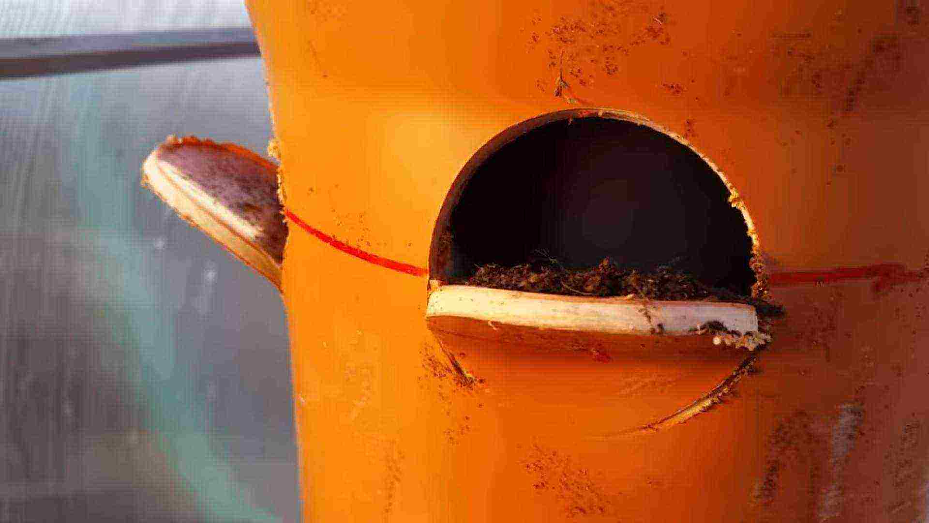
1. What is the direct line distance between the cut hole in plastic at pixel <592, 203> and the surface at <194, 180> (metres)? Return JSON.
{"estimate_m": 0.087}
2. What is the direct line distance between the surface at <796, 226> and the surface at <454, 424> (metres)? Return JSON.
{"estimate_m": 0.063}
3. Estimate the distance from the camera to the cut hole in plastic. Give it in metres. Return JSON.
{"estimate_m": 0.215}
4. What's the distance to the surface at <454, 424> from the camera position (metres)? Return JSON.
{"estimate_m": 0.220}
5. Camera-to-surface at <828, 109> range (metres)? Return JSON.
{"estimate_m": 0.192}
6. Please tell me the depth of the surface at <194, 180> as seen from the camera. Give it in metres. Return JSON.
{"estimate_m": 0.264}
